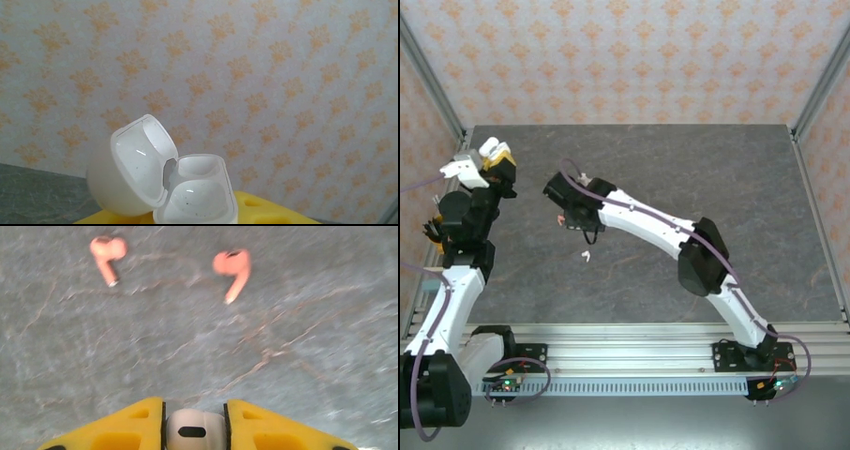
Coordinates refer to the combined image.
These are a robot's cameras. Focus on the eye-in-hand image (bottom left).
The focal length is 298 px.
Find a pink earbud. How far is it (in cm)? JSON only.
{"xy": [107, 254], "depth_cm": 19.6}
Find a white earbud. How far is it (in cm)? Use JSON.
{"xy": [195, 434], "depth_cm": 8.0}
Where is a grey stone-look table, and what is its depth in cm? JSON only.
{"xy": [332, 236], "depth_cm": 17.8}
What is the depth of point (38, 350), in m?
0.222
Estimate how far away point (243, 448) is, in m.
0.063
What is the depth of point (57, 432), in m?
0.222
